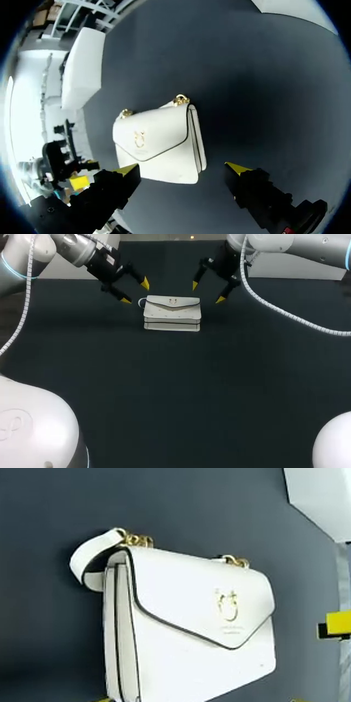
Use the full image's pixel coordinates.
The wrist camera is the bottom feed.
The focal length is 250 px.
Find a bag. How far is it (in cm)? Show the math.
Location: (185, 634)
Edge pixels: (163, 550), (207, 700)
Apparent size = sqrt((207 - 163)**2 + (700 - 550)**2) = 156 px
Real size ~ 14.2 cm
Depth = focal length * real size / apparent size = 250 * 14.2 / 156 = 22.8 cm
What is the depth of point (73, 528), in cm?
19.7
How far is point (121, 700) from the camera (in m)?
0.194
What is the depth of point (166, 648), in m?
0.197
